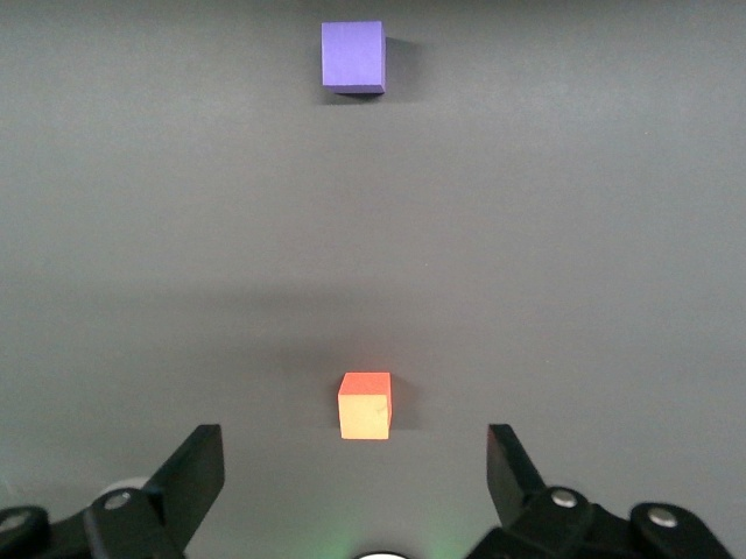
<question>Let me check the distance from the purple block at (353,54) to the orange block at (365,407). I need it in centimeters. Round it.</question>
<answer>Straight line: 40 cm.</answer>
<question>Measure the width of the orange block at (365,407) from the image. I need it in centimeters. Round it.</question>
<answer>Best guess: 7 cm.</answer>
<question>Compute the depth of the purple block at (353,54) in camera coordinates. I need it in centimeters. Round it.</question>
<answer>It's about 46 cm away.</answer>
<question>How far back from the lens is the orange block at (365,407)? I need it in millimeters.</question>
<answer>I'd say 560 mm.</answer>
